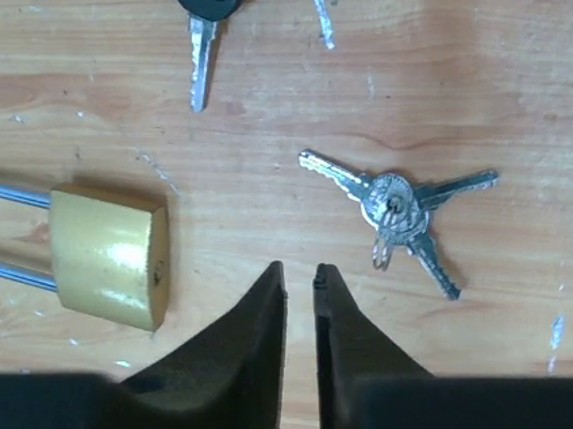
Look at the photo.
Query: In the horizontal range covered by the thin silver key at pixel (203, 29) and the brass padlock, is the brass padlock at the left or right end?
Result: left
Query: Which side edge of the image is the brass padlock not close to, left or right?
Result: right
